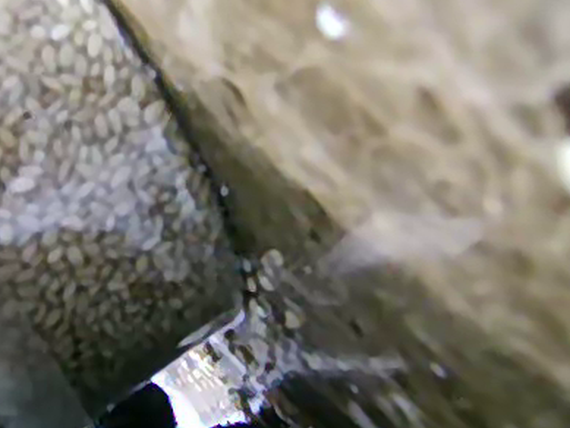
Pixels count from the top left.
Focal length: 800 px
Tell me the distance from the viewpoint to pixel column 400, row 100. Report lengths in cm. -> 5.2
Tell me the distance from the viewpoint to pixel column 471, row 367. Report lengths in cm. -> 6.8
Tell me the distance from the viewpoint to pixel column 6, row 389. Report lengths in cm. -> 8.2
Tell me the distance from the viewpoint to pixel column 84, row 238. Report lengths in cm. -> 8.1
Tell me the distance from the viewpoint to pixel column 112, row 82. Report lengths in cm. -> 7.8
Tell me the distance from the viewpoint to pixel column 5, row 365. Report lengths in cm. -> 8.1
